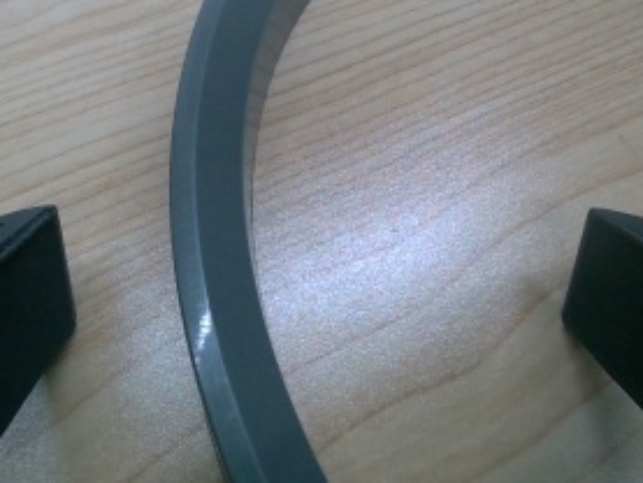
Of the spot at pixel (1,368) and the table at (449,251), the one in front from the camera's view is the spot at pixel (1,368).
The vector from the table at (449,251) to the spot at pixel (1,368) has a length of eight centimetres.
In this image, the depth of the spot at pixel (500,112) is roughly twelve centimetres.
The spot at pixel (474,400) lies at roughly nine centimetres from the camera.
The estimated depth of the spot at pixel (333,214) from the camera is ten centimetres.
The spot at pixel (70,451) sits eight centimetres from the camera.
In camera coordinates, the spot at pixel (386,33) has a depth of twelve centimetres.
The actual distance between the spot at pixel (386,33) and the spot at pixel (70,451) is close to eleven centimetres.
